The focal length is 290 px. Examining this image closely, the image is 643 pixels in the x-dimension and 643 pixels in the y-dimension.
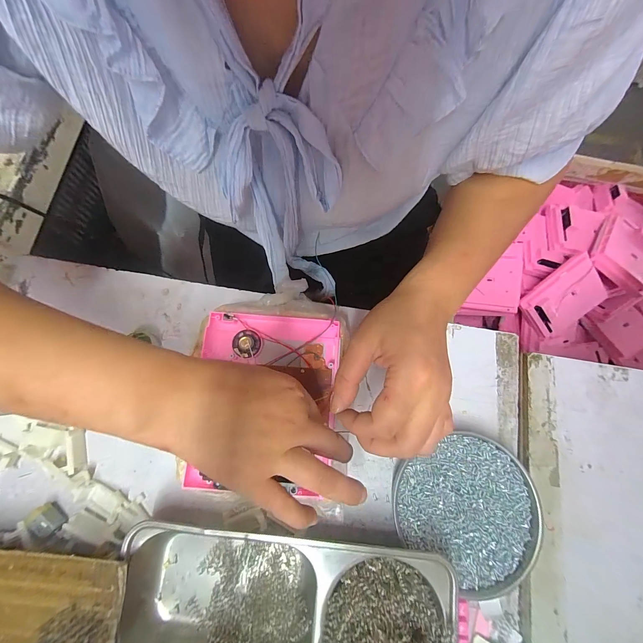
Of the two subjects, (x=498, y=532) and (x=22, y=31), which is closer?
(x=22, y=31)

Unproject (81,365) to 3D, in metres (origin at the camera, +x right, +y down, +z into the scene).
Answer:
(-0.133, 0.025, 0.159)

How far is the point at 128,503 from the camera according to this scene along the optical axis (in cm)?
28.3

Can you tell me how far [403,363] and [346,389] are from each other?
0.05m

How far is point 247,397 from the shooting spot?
187 millimetres

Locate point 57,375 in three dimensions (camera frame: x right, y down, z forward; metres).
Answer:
(-0.143, 0.029, 0.154)

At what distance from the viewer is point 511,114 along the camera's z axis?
195mm

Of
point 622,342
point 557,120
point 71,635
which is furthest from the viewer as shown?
point 622,342

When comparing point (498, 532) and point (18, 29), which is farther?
point (498, 532)

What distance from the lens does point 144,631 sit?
0.829 ft

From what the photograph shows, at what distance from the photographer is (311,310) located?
12.00 inches

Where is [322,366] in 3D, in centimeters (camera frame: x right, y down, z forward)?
(0.1, 4.5, 28.7)

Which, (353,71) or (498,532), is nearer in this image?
(353,71)

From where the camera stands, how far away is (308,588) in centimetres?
25.8

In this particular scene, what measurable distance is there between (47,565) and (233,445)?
0.709ft

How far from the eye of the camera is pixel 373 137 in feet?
0.65

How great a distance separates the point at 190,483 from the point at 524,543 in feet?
1.02

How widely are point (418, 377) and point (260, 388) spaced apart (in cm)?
10.4

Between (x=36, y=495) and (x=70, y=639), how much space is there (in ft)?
0.44

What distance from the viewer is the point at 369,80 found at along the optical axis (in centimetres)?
17.0

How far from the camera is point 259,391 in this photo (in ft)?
0.62

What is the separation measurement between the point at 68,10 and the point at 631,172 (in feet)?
3.50

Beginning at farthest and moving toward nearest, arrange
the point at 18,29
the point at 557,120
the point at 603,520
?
the point at 603,520 > the point at 557,120 > the point at 18,29
